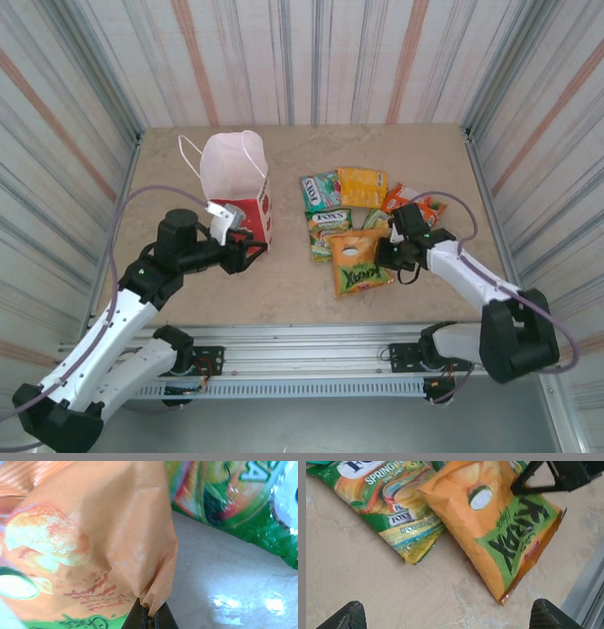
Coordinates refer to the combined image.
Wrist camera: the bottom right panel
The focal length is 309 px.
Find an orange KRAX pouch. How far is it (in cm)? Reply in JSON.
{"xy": [498, 519], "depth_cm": 38.1}
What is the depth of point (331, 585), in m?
0.308
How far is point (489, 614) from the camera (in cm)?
35.9
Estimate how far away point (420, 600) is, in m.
0.336
